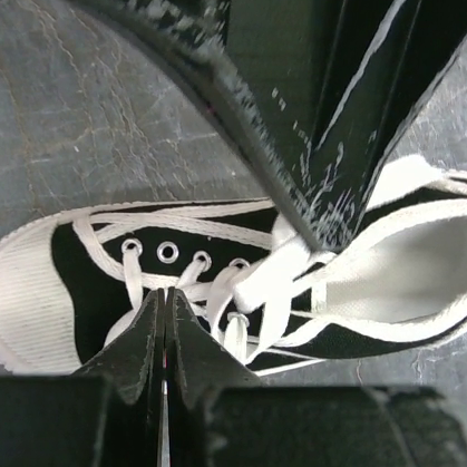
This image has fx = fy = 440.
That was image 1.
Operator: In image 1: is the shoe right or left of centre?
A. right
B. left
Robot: A
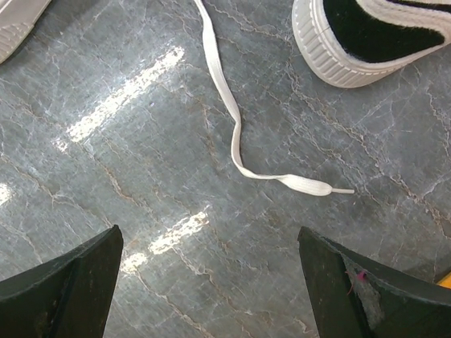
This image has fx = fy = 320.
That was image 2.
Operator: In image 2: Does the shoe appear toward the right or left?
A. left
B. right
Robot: B
